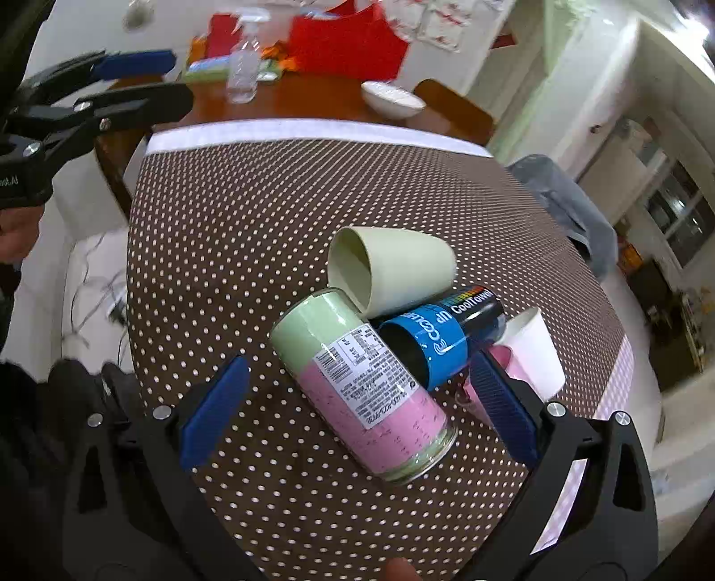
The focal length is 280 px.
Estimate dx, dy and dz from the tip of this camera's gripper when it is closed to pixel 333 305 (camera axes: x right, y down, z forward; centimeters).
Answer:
(-1.7, -1.9, 4.4)

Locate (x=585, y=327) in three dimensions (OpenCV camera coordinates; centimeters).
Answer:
(39.7, 9.0, 35.6)

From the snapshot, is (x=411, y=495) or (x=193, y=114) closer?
(x=411, y=495)

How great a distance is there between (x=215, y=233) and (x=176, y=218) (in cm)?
5.5

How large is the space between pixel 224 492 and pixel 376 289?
0.186 meters

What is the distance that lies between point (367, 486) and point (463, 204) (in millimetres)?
424

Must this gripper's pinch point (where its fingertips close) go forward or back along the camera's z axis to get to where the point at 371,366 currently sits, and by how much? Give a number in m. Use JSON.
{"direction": "forward", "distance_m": 0.025}

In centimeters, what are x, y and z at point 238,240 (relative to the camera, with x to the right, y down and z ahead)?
(-11.9, -3.6, 25.5)

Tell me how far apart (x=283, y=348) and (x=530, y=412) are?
0.145 m

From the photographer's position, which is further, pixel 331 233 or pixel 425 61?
pixel 425 61

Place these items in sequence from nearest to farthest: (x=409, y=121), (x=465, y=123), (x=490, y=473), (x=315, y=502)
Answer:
1. (x=315, y=502)
2. (x=490, y=473)
3. (x=409, y=121)
4. (x=465, y=123)

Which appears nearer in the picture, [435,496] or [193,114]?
[435,496]

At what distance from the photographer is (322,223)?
303mm

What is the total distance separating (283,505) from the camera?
0.448 feet

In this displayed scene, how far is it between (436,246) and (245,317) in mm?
176

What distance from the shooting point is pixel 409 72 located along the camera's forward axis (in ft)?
3.460

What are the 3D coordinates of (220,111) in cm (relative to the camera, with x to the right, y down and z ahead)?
(-26.4, -31.8, 41.3)

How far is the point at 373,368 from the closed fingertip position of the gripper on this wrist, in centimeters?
3.1

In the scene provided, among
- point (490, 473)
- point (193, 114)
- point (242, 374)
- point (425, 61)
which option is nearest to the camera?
point (242, 374)

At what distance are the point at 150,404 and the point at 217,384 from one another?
0.137 meters

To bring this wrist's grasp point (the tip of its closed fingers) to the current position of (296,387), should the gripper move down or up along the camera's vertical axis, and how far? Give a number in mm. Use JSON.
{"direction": "down", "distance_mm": 48}

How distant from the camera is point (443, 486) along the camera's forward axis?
171 mm

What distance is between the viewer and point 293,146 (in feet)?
1.271

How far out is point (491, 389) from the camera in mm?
89

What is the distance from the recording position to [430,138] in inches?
22.87

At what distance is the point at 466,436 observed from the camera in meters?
0.203

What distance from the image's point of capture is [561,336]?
0.321 meters
